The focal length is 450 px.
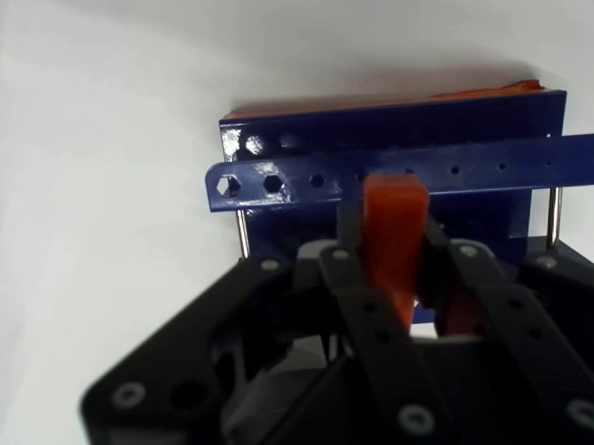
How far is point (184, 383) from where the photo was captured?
8.5 cm

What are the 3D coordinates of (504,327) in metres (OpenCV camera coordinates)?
(0.043, 0.022, 0.091)

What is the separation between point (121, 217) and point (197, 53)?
12.4cm

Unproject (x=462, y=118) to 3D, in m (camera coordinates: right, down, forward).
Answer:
(0.088, -0.055, 0.236)

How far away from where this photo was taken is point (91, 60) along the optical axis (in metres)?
0.290

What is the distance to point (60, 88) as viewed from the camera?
0.297 metres

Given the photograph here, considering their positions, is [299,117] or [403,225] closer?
[403,225]

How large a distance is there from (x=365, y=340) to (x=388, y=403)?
0.016 meters

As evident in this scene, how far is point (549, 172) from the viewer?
21.4cm

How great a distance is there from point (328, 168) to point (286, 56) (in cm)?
9.7

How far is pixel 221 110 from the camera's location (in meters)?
0.293

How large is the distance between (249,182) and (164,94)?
4.24 inches

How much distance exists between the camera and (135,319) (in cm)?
35.3

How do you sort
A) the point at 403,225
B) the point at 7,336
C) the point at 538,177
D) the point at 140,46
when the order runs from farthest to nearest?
1. the point at 7,336
2. the point at 140,46
3. the point at 538,177
4. the point at 403,225

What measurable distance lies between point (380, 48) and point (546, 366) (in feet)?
0.768

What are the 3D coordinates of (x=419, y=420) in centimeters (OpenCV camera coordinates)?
(1.9, 3.2, 7.1)

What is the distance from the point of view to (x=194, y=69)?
0.286 m

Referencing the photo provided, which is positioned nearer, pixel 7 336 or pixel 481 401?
pixel 481 401

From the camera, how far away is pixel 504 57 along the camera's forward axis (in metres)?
0.269

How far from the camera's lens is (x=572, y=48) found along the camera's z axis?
0.264m

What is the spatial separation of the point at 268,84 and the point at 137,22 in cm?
8.8

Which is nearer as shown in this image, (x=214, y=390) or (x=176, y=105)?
(x=214, y=390)

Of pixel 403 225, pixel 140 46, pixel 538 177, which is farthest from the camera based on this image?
pixel 140 46
